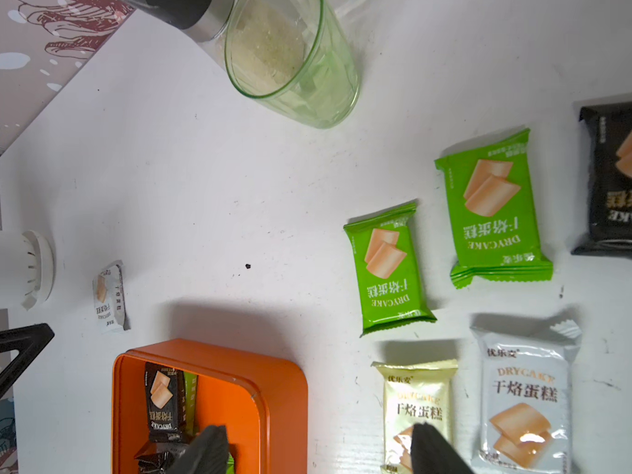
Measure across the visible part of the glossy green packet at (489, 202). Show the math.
Physical size ~ 7.6 cm
Edges: (480, 147), (503, 280)
Size in the image = sqrt((503 - 480)**2 + (280 - 147)**2) = 135 px
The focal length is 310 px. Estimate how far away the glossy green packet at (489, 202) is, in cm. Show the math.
Distance from the camera = focal length * physical size / size in the image = 310 * 7.6 / 135 = 17.5 cm
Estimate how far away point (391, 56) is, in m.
0.229
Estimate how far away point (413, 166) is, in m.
0.220
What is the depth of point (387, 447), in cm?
21.2
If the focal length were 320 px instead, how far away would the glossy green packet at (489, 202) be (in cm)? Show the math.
Distance from the camera = focal length * physical size / size in the image = 320 * 7.6 / 135 = 18.0 cm
